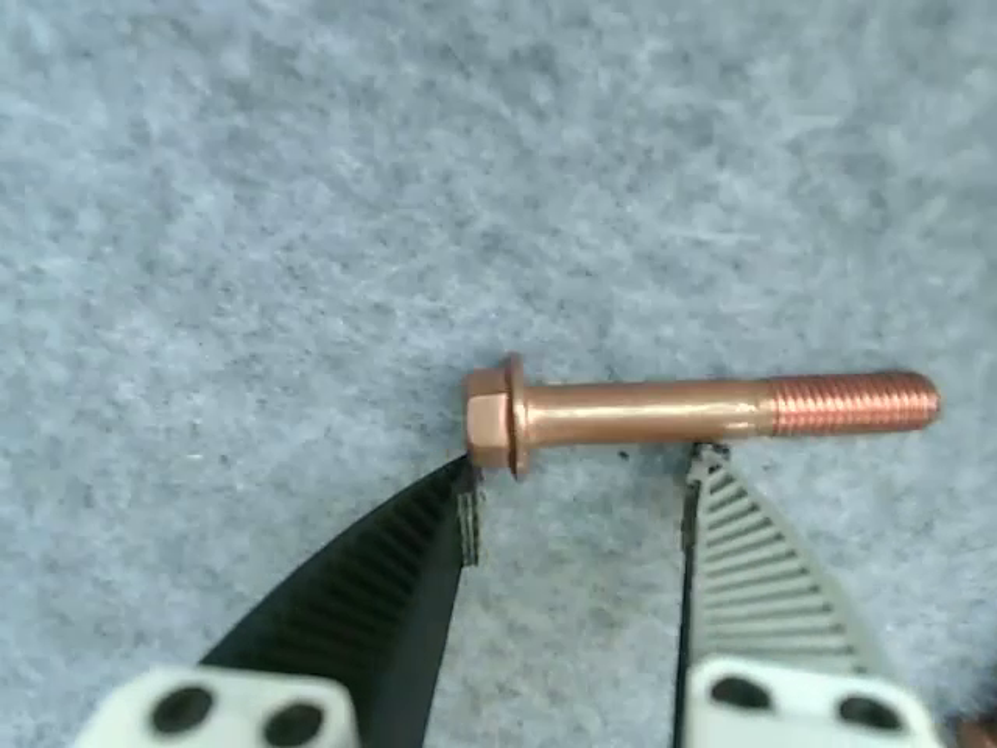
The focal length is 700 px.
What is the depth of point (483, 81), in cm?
9.8
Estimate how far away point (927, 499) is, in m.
0.12
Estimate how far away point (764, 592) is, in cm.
9.1
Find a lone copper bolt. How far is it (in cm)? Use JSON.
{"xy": [703, 410], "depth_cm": 11.2}
